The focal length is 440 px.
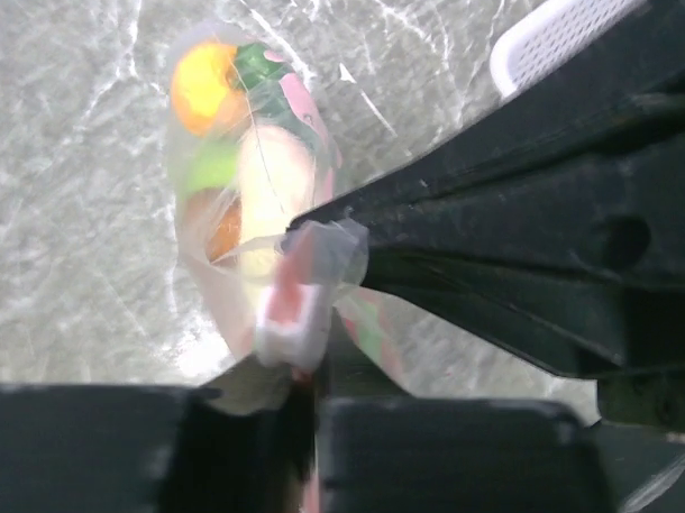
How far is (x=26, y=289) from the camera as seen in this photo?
41.6cm

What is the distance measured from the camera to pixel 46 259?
0.421 meters

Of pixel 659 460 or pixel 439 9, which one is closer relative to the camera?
pixel 659 460

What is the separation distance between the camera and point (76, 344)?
1.339 ft

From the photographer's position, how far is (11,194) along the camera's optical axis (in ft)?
1.413

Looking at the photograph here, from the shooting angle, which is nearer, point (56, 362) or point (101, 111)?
point (56, 362)

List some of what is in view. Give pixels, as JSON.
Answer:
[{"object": "food", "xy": [202, 86]}]

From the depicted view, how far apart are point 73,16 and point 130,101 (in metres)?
0.120

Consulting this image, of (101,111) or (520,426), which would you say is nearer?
(520,426)

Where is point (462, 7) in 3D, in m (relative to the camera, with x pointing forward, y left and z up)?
(0.474, -0.129, 0.268)

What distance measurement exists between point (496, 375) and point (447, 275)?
35.2cm

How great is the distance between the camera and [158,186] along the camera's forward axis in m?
0.435

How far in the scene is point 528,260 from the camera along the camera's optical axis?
0.068 m

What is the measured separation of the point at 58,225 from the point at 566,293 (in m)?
0.470

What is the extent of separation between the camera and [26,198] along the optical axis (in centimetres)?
43.0

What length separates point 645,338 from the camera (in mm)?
81

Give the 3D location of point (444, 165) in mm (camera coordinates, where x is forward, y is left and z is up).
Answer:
(82, -19, 17)

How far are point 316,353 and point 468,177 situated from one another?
0.049 metres
